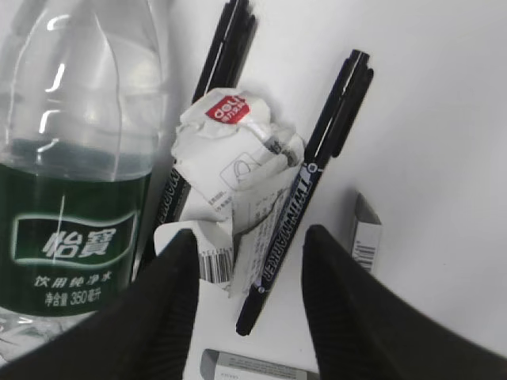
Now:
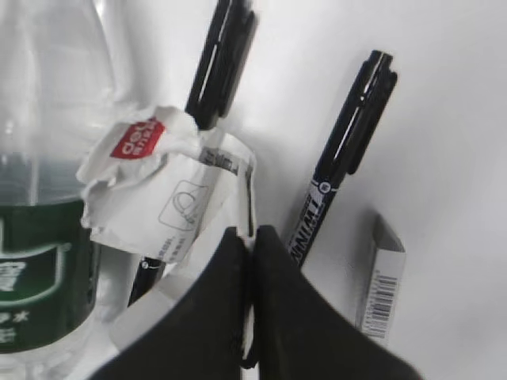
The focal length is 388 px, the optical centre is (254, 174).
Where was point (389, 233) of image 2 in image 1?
[368, 209]
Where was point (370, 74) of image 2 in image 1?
[351, 69]
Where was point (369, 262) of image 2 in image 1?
[350, 234]
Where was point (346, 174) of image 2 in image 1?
[331, 157]
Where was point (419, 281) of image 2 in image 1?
[394, 253]
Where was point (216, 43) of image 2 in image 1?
[222, 41]
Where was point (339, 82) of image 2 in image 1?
[325, 77]
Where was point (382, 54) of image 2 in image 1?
[360, 53]
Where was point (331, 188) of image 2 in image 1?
[318, 169]
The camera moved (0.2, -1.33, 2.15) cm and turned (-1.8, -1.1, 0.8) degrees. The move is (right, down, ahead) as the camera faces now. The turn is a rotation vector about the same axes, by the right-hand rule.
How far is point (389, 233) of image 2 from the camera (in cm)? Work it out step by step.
Same point in image 1: (368, 209)
Lens distortion: small
Corrected for the turn = (368, 209) rotated by (1.8, 1.1, -0.8) degrees = (376, 195)
Parallax in y = 195 - 233 = -38 px
Pixels from centre = 195 - 174 = 21 px
Depth = (focal length * move down - pixels from centre * move ahead) / parallax = (388 * (-1.33) - 21 * 2.15) / (-38) = (-516.04 - 45.15) / (-38) = -561.19 / (-38) = 14.8 cm
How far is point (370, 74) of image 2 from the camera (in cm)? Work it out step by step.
Same point in image 1: (351, 69)
Lens distortion: small
Corrected for the turn = (351, 69) rotated by (1.8, 1.1, -0.8) degrees = (358, 54)
Parallax in y = 54 - 74 = -20 px
Pixels from centre = 54 - 174 = -120 px
Depth = (focal length * move down - pixels from centre * move ahead) / parallax = (388 * (-1.33) - (-120) * 2.15) / (-20) = (-516.04 - (-258)) / (-20) = -258.04 / (-20) = 12.9 cm
